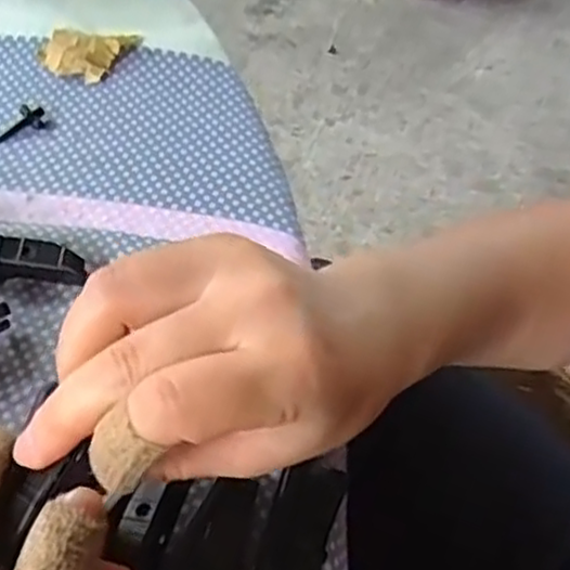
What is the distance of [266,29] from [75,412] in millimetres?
1652

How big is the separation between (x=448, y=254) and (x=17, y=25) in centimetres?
26.4

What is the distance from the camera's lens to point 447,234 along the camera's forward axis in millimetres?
327

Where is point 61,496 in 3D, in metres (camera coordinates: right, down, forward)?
(-0.060, 0.057, 0.198)

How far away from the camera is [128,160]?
36.4 centimetres

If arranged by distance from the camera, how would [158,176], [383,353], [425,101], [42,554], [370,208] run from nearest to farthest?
[42,554]
[383,353]
[158,176]
[370,208]
[425,101]

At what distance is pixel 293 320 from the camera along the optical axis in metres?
0.202

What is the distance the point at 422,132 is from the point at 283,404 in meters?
1.460

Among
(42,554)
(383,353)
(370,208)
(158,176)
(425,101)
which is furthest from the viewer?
(425,101)

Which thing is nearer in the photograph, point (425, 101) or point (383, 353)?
point (383, 353)

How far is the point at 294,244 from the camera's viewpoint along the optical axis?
34.7 centimetres

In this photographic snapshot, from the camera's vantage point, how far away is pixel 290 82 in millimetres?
1657

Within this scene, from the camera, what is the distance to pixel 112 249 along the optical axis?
1.073ft

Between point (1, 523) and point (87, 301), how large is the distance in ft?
0.220

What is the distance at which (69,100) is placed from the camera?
38.4cm

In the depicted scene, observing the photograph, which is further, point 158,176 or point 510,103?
point 510,103

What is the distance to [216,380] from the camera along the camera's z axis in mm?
187

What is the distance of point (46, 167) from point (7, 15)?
11.4 cm

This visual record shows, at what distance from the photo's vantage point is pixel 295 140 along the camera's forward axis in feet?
5.099

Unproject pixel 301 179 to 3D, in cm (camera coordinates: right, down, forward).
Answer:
(2.8, -20.0, 149.0)

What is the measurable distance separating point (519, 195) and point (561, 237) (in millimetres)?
1190

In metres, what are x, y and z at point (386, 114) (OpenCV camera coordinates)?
(0.198, -0.342, 1.607)
